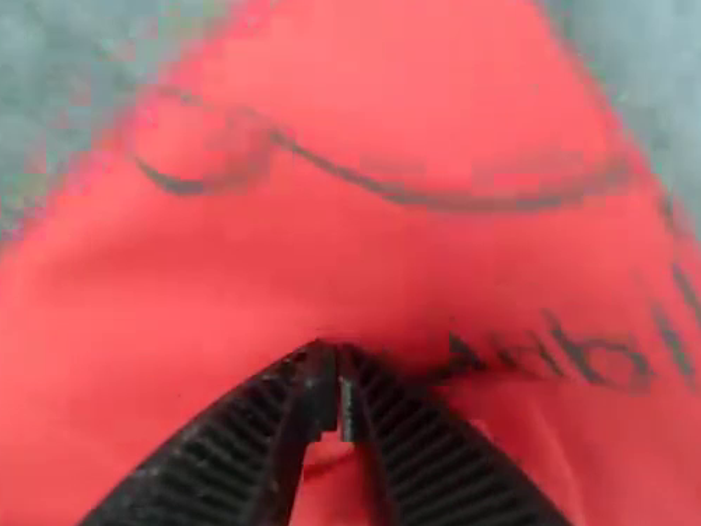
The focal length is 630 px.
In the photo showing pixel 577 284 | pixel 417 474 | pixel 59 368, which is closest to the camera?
pixel 417 474

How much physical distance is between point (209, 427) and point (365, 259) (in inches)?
1.66

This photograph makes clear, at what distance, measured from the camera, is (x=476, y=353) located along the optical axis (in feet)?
0.419

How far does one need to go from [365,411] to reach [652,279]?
5.8cm

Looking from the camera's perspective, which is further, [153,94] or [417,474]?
[153,94]

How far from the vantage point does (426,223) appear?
11.7cm

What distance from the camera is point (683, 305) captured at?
11.7 centimetres

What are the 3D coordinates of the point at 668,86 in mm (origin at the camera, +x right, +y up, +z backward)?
(55, 30, -109)

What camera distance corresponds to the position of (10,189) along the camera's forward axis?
0.429 ft

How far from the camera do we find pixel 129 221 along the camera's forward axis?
0.123m

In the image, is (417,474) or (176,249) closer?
(417,474)

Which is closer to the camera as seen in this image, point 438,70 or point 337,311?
point 438,70

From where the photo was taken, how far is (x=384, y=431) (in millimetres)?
106

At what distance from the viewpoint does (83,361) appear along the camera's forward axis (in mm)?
136

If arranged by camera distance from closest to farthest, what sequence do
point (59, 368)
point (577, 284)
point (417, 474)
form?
point (417, 474) < point (577, 284) < point (59, 368)

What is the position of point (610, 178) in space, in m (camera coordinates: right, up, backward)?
(0.046, 0.015, -0.110)

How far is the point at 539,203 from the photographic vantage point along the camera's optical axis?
112 mm

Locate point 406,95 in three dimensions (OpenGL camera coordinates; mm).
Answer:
(9, 28, -108)

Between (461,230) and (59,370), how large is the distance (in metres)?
0.089

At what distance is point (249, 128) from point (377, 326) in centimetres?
4.6

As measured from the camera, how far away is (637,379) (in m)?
0.123

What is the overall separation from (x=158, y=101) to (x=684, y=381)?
0.369 feet

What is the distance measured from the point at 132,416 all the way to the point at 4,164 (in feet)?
0.189
